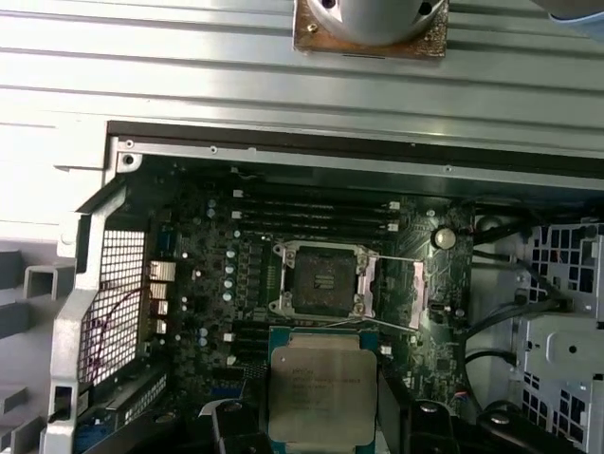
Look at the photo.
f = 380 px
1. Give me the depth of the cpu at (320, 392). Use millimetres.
148 millimetres
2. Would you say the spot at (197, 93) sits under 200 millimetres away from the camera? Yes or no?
no
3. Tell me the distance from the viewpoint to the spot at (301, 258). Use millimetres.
365 millimetres
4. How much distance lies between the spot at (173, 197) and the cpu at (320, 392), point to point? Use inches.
9.3 inches
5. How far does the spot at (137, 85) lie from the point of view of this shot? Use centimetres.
39.5 centimetres
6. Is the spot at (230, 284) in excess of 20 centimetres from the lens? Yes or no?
yes
